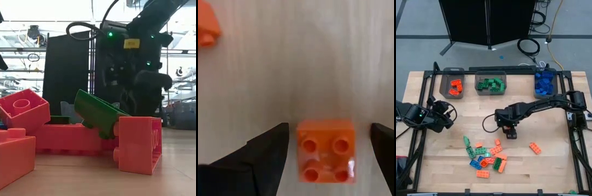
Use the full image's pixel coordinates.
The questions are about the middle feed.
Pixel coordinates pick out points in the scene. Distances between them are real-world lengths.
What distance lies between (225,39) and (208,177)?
0.297 ft

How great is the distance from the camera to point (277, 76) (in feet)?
0.346

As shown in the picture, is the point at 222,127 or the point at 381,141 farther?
the point at 222,127

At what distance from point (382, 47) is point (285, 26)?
2.18 inches

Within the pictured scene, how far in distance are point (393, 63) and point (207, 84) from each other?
11.1 centimetres

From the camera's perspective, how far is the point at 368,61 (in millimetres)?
94

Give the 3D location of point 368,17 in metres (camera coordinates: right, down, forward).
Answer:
(0.039, -0.044, 0.090)

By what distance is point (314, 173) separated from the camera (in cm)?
8.8

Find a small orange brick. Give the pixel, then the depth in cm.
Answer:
(326, 151), 8.6 cm

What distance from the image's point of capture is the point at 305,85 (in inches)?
4.05

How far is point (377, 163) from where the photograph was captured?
0.332ft

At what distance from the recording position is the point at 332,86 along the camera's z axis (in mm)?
100

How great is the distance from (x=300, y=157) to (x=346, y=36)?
0.069 meters

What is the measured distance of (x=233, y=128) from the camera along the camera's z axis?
0.382ft

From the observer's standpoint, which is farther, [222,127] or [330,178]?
[222,127]

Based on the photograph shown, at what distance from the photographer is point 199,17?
9.6cm

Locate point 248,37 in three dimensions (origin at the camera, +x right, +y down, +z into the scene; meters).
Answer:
(-0.027, -0.035, 0.106)
